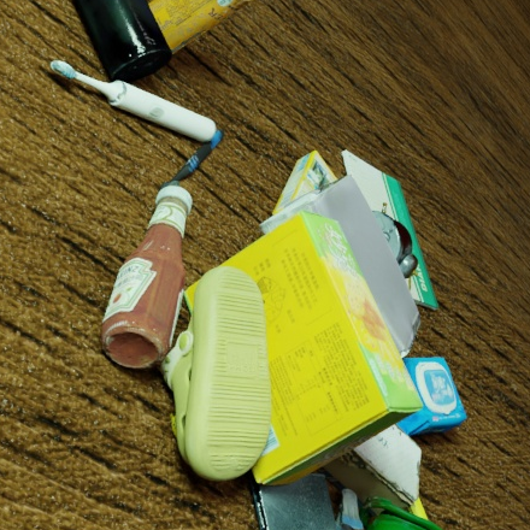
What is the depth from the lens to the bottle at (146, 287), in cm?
100.5
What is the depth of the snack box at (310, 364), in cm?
103.3
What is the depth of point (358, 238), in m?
1.18
